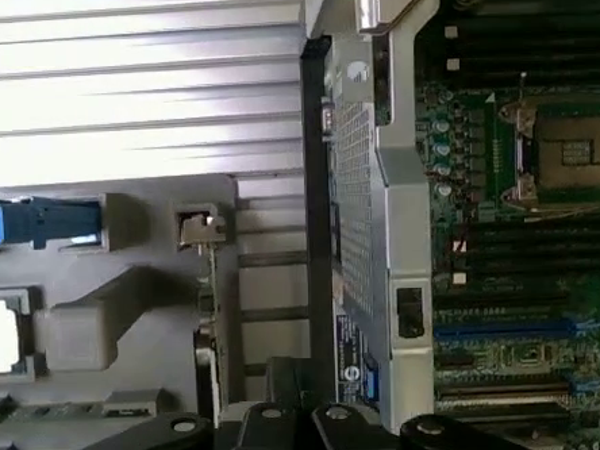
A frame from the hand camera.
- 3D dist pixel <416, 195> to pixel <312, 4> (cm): 13.7
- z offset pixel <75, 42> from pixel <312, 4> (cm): 6.6
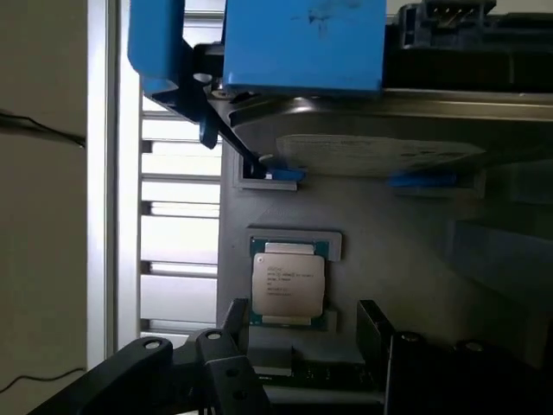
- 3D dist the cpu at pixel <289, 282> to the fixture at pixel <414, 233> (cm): 8.1
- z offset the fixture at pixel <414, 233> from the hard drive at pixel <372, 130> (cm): 12.7
